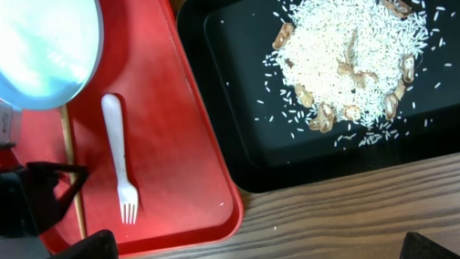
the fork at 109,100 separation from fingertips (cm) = 28.8
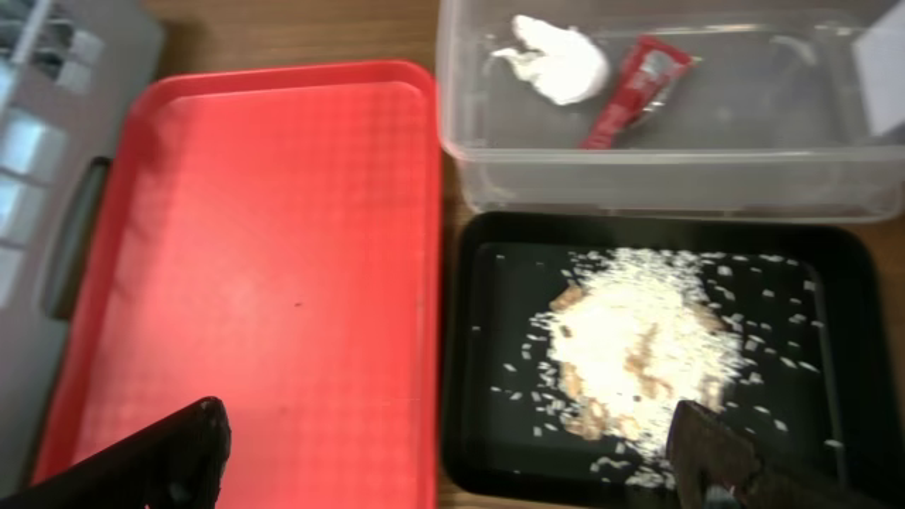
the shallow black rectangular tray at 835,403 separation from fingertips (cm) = 33.5
